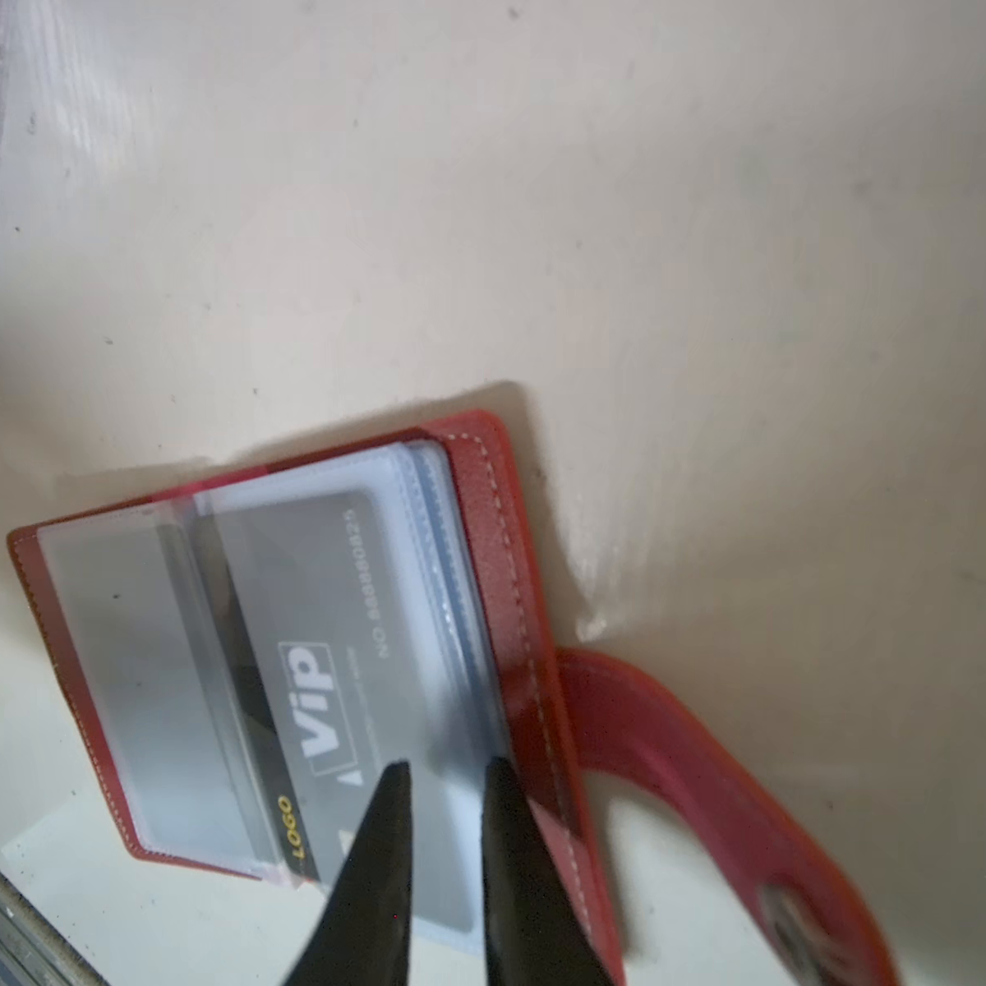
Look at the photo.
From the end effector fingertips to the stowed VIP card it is 4.7 centimeters.
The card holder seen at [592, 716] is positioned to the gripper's right.
